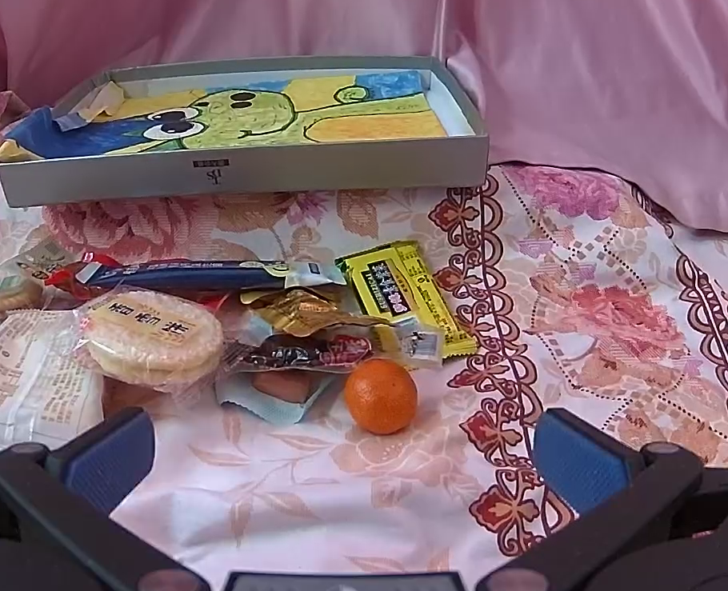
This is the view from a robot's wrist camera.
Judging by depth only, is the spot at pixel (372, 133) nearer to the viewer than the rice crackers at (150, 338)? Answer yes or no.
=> no
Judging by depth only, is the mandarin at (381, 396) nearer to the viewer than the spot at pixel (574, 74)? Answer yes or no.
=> yes
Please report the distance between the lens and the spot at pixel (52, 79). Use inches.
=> roughly 22 inches
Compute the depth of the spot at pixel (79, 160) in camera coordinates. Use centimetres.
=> roughly 35 centimetres
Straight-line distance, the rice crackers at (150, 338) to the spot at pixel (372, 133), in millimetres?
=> roughly 271 millimetres
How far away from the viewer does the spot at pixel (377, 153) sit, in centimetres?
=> roughly 36 centimetres
